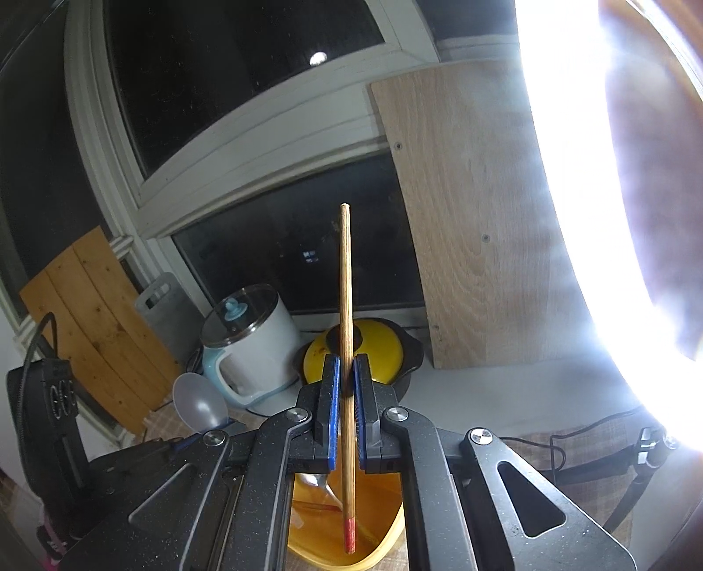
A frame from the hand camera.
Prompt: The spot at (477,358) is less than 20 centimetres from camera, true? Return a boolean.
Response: false

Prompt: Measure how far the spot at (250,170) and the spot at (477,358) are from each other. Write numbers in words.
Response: forty-five centimetres

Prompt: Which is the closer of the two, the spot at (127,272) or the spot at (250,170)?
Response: the spot at (250,170)

